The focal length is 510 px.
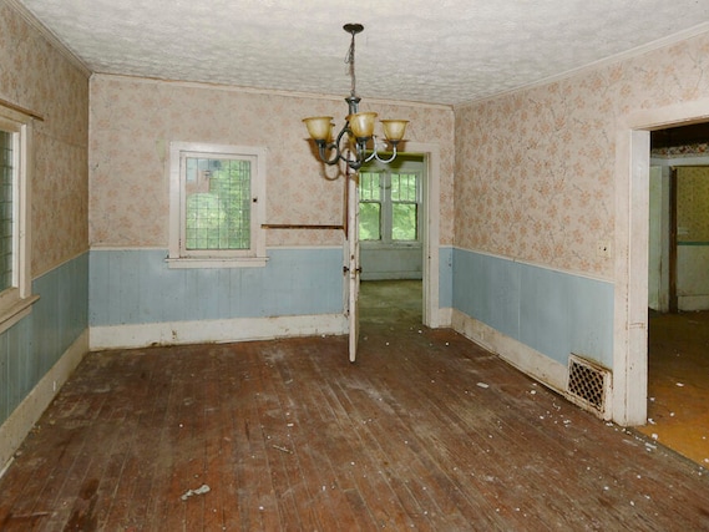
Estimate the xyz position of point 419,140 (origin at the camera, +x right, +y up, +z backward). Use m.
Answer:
(0.74, 1.44, -5.88)

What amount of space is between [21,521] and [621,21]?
13.2ft

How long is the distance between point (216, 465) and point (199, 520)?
1.70ft

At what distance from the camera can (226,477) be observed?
2738mm

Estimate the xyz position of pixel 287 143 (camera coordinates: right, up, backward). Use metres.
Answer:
(-0.71, 1.30, -5.48)

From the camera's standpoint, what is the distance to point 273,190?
548cm

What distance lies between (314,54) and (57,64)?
6.29 feet

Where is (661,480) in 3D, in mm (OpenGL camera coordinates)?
(1642, -1147, -2738)

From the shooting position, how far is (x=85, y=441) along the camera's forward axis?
3.13m

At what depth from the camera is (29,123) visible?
10.4ft

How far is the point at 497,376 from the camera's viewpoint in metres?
4.45

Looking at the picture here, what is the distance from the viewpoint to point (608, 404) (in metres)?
3.54

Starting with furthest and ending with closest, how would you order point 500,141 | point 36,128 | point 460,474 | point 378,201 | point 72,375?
point 378,201, point 500,141, point 72,375, point 36,128, point 460,474

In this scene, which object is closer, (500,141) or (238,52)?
(238,52)

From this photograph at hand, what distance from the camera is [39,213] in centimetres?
349

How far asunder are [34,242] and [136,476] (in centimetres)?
170

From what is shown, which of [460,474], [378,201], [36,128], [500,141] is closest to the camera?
[460,474]

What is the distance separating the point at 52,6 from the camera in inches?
119

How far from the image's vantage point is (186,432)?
3283 mm

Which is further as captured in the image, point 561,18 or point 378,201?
point 378,201

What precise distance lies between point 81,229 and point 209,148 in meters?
1.43

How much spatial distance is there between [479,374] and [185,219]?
323 cm

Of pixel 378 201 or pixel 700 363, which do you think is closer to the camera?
pixel 700 363
